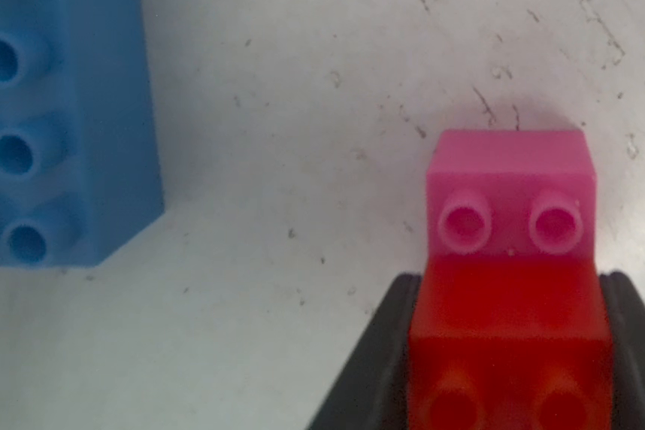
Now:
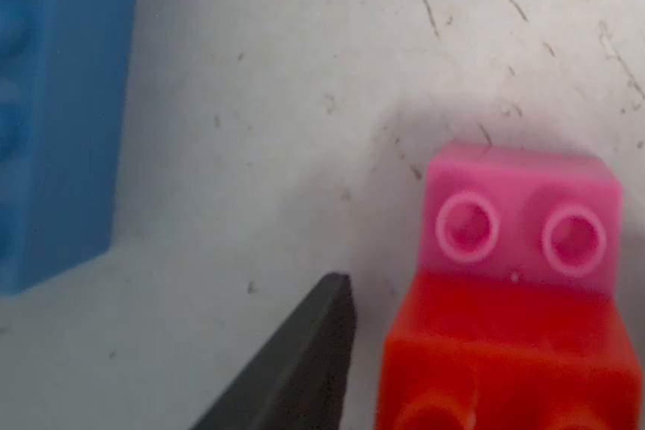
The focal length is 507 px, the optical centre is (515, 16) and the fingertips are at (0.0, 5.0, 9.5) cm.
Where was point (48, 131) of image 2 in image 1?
[92, 134]
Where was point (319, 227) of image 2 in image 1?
[341, 181]
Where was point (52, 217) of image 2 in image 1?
[113, 199]
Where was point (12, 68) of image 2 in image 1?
[46, 85]
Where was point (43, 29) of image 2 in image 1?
[65, 51]
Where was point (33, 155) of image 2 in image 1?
[84, 154]
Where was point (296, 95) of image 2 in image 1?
[304, 73]
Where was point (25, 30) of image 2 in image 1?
[49, 53]
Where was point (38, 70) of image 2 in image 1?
[70, 86]
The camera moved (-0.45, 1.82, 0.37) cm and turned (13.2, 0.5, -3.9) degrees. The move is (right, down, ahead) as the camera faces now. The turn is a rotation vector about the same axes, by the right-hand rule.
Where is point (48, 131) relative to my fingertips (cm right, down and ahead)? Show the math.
In image 1: (92, 134)
Lens distortion: small
Corrected for the turn = (92, 134) rotated by (-13.2, -0.5, 3.9) degrees = (39, 235)
Parallax in y = 235 - 131 = 104 px
Pixels from centre = 235 - 16 = 219 px
Depth = (focal length * move down - pixels from centre * move ahead) / parallax = (507 * 1.82 - 219 * 0.37) / 104 = (922.74 - 81.03) / 104 = 841.71 / 104 = 8.1 cm
Right of the camera = (x - centre x) * depth / focal length = (48 - 515) * 8.1 / 507 = -7.5 cm
Down from the camera = (y - centre y) * depth / focal length = (131 - 16) * 8.1 / 507 = 1.8 cm
From the fingertips = (right, down, depth) - fingertips = (-7.5, 1.8, 8.1) - (0.0, 5.0, 9.5) = (-7.5, -3.2, -1.4) cm
Would the fingertips close on that exact spot? no
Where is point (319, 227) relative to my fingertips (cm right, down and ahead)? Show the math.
In image 1: (341, 181)
Lens distortion: small
Corrected for the turn = (341, 181) rotated by (-13.2, -0.5, 3.9) degrees = (300, 310)
Parallax in y = 310 - 227 = 83 px
Pixels from centre = 310 - 16 = 294 px
Depth = (focal length * move down - pixels from centre * move ahead) / parallax = (507 * 1.82 - 294 * 0.37) / 83 = (922.74 - 108.78) / 83 = 813.96 / 83 = 9.8 cm
Right of the camera ≈ -3.8 cm
Down from the camera ≈ 3.8 cm
From the fingertips = (right, down, depth) - fingertips = (-3.8, 3.8, 9.8) - (0.0, 5.0, 9.5) = (-3.8, -1.2, 0.3) cm
Would the fingertips close on that exact spot? maybe
